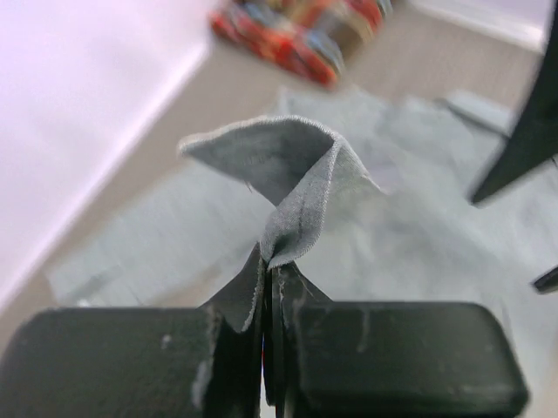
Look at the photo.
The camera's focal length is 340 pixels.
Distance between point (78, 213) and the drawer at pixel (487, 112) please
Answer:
not in this picture
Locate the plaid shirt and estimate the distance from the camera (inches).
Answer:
(301, 31), 19.0 in
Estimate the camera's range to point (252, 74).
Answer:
20.5 in
